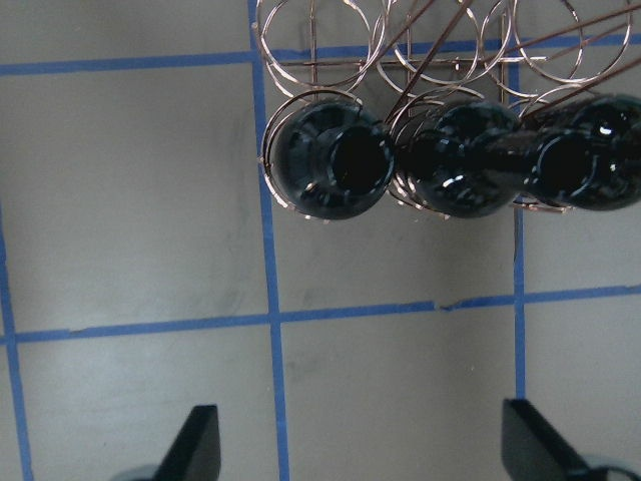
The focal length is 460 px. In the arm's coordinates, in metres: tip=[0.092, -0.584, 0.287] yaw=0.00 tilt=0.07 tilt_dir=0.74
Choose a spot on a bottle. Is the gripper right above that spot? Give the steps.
Bottle: pixel (333, 169)
Spot straight below the gripper: (321, 288)
Error right in the picture: about -0.006 m, after correcting for the viewing angle (in raw pixels, the point is right of the landing spot)
Error up in the picture: about 0.085 m
Picture right, in the arm's axes = (cos(yaw), sin(yaw)) = (cos(0.00), sin(0.00)) = (1.000, 0.000)
Picture up, in the arm's axes = (-sin(yaw), cos(yaw)) = (0.000, 1.000)
Move = error right * picture right + error up * picture up = -0.006 * (1.000, 0.000) + 0.085 * (0.000, 1.000) = (-0.006, 0.085) m
New position = tip + move = (0.092, -0.584) + (-0.006, 0.085) = (0.086, -0.499) m
Distance to move = sqrt((-0.006)^2 + 0.085^2) = 0.085 m
Lined up (within 0.02 m)? 0.085 >= 0.02, so no
